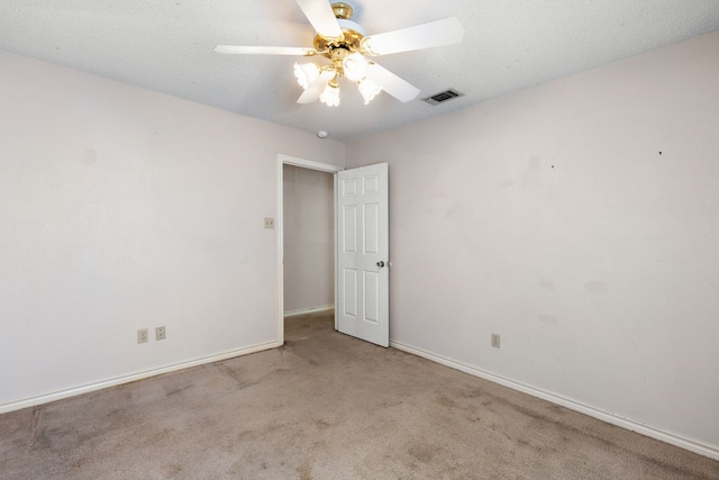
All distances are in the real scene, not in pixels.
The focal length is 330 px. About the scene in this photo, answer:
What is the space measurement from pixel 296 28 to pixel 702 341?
2.99 meters

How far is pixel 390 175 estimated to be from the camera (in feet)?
12.3

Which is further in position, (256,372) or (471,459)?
(256,372)

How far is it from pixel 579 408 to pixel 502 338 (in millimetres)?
670

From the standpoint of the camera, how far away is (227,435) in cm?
200

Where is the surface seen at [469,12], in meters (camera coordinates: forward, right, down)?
(1.79, 0.59, -1.23)

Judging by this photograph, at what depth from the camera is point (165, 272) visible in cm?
290

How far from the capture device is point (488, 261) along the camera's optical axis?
2.89 meters

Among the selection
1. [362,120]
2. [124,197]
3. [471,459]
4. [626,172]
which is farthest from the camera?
[362,120]

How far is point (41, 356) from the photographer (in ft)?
7.72

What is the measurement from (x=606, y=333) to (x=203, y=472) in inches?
103

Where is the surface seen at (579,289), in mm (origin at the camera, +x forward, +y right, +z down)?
(2389, 1584, 356)

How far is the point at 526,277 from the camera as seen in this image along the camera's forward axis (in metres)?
2.66

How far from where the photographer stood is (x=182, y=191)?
118 inches

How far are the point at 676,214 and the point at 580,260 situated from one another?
0.59 m

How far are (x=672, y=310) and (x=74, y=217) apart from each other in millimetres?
4109

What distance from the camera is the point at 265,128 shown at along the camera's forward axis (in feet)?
11.6

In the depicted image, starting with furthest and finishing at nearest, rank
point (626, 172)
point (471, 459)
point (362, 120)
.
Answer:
1. point (362, 120)
2. point (626, 172)
3. point (471, 459)

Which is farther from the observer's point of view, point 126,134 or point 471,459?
point 126,134

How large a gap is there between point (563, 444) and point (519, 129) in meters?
2.23

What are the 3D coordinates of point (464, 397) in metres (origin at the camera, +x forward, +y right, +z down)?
(2.52, 0.80, 1.20)

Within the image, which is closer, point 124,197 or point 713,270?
point 713,270

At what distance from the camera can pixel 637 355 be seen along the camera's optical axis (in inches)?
84.3
